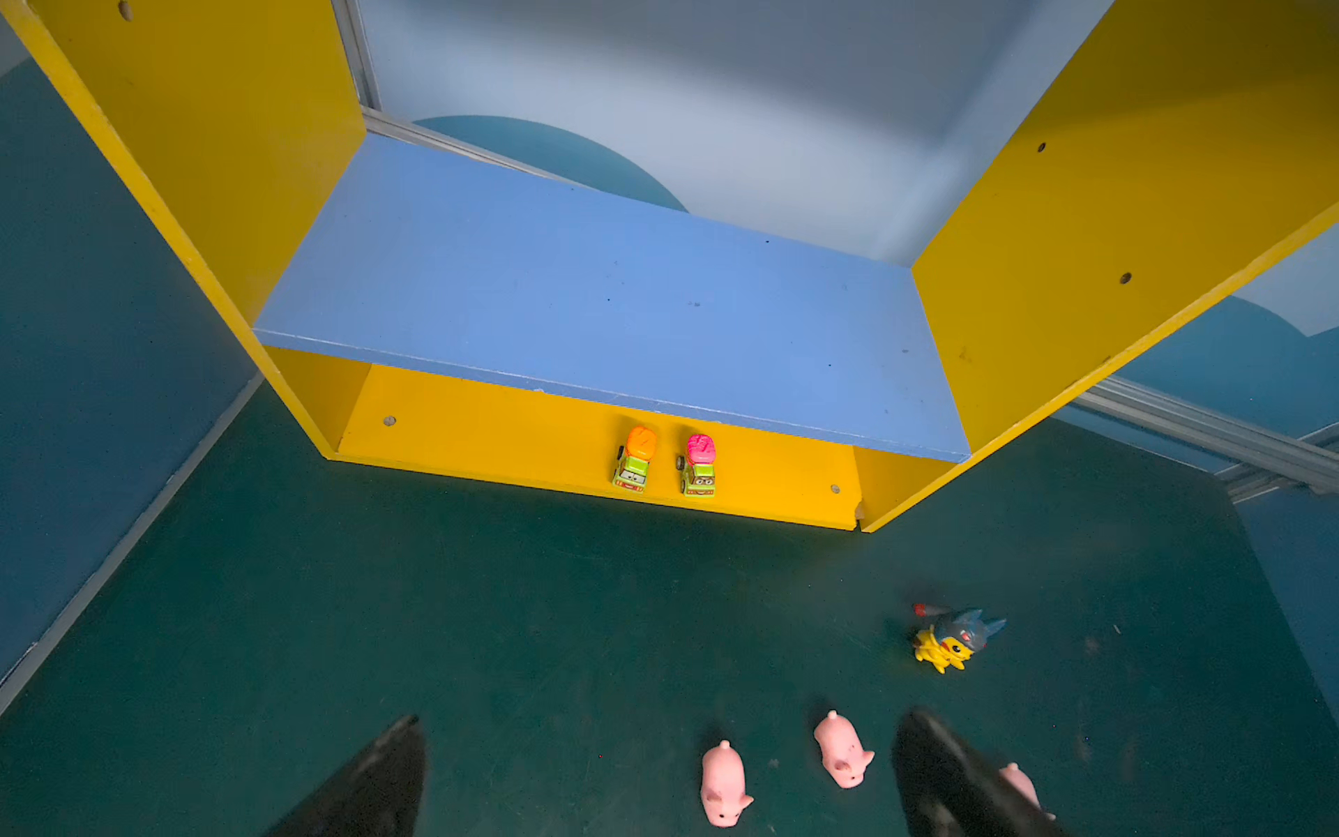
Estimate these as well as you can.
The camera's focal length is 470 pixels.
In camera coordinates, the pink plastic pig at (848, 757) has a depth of 0.348 m.
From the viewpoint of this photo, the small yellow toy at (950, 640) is 0.389 m away.
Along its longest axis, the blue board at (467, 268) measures 0.476 m.
